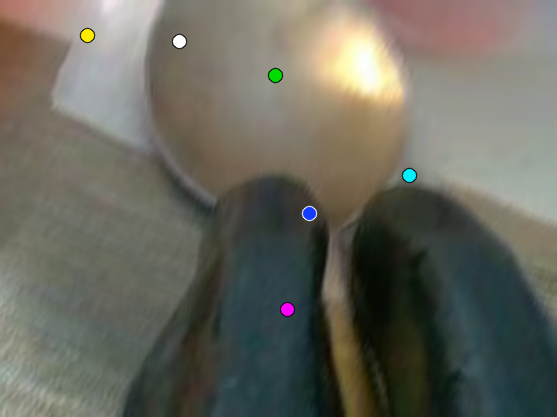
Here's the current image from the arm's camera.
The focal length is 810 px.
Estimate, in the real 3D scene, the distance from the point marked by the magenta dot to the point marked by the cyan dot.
They're about 0.057 meters apart.
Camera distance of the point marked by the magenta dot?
0.078 meters, roughly.
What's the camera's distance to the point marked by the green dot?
I'd estimate 0.127 meters.
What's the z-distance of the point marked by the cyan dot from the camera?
About 0.129 meters from the camera.
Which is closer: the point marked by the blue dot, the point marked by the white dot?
It's the point marked by the blue dot.
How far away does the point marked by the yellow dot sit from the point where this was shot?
Depth: 0.131 meters.
